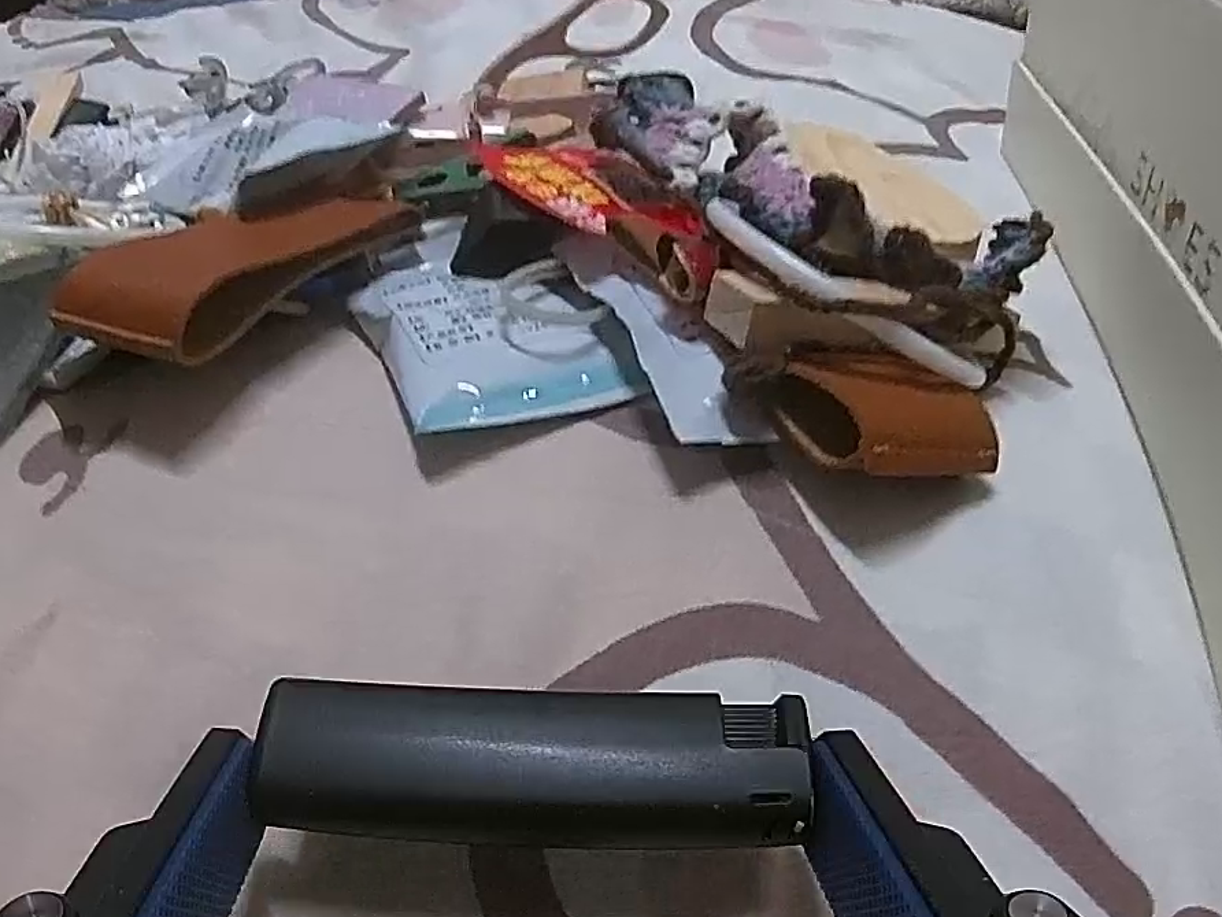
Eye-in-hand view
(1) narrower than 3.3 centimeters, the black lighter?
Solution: yes
